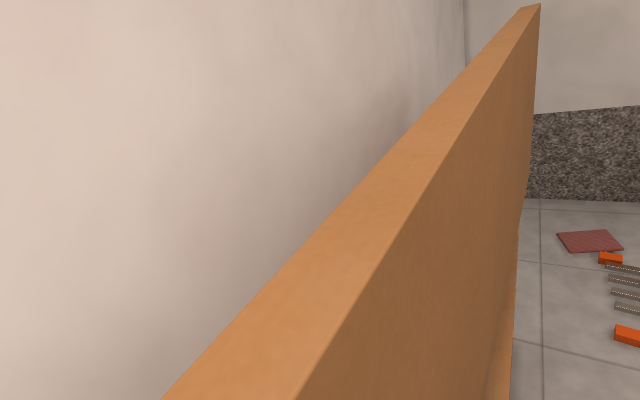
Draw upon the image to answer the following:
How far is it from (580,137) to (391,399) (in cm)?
263.7

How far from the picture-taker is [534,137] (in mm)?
2220

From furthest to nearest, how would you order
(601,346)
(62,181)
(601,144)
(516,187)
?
1. (601,144)
2. (601,346)
3. (516,187)
4. (62,181)

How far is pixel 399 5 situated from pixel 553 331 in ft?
5.546

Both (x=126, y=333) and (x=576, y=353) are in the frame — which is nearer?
(x=126, y=333)

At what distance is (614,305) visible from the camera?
156.3 centimetres

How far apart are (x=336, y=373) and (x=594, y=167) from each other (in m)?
2.798

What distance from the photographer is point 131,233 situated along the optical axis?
360mm

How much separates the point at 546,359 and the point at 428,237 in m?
1.751

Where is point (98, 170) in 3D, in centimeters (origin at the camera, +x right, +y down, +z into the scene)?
(-23.9, -3.2, 32.9)

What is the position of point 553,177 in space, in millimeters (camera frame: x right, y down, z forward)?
(1760, -170, 2302)

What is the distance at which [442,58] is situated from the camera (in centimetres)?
160.9

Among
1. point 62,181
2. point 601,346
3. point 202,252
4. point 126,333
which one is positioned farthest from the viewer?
point 601,346

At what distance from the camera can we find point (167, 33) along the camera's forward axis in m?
0.384

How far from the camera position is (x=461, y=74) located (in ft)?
1.359

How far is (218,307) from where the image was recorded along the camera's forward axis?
471 mm

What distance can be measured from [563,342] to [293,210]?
1663mm

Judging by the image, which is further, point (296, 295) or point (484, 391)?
point (484, 391)

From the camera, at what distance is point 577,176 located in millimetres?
2221

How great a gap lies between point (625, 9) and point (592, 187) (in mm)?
1135

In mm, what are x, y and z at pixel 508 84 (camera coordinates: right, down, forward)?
(287, -176, 466)

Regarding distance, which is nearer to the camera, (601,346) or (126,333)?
(126,333)

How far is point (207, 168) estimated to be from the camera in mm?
443
